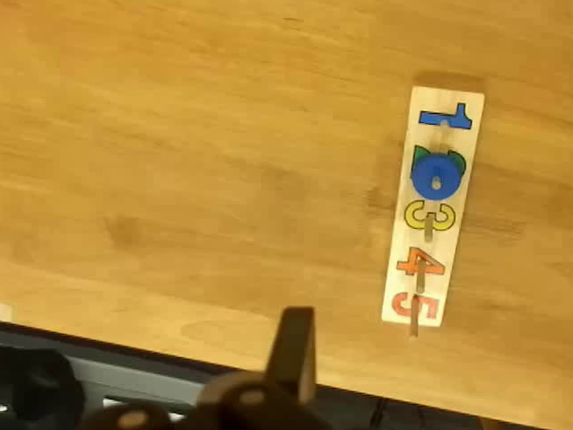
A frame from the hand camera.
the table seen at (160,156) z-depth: 56 centimeters
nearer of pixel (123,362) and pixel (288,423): pixel (288,423)
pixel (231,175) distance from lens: 55 centimeters
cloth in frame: no
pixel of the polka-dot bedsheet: polka-dot bedsheet not found
